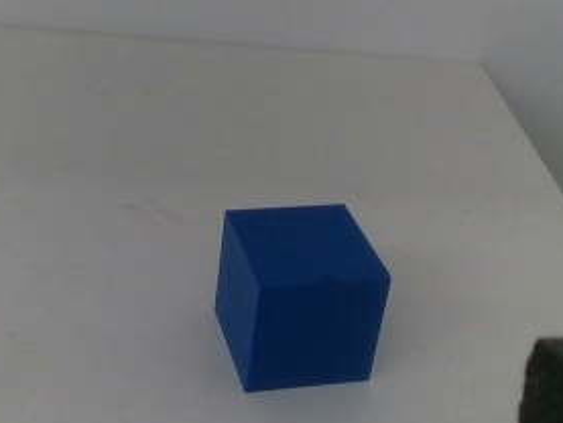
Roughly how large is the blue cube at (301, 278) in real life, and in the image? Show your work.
Actual span ≈ 6.8 cm
Edges: (297, 208), (308, 385)
Span in pixels = √((308 − 297)² + (385 − 208)²) = 177 px
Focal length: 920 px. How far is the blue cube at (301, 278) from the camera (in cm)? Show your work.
Depth = focal length × actual span / span in pixels = 920 × 6.8 / 177 = 35.3 cm
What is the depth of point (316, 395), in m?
0.35
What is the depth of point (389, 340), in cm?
38.7
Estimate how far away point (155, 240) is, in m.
0.43
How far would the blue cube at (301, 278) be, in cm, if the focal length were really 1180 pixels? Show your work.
Depth = focal length × actual span / span in pixels = 1180 × 6.8 / 177 = 45.3 cm
